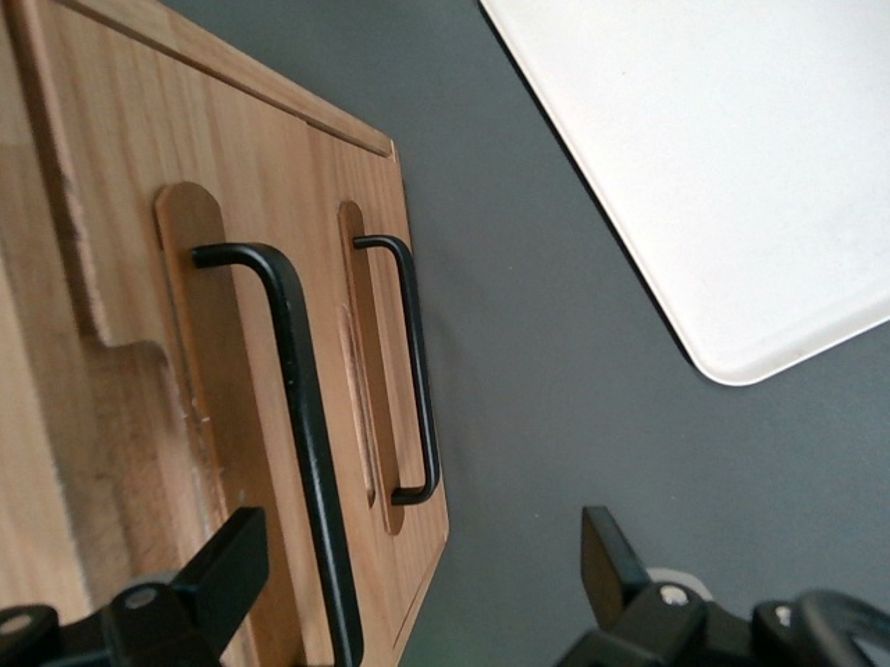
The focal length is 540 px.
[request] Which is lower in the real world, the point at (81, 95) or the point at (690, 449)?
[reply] The point at (690, 449)
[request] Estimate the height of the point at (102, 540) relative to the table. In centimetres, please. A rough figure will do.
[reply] Approx. 33 cm
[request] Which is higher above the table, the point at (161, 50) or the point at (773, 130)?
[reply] The point at (161, 50)
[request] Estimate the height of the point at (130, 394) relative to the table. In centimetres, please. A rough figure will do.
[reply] Approx. 31 cm
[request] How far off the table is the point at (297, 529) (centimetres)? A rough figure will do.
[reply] Approx. 25 cm
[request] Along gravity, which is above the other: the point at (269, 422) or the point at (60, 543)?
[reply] The point at (60, 543)
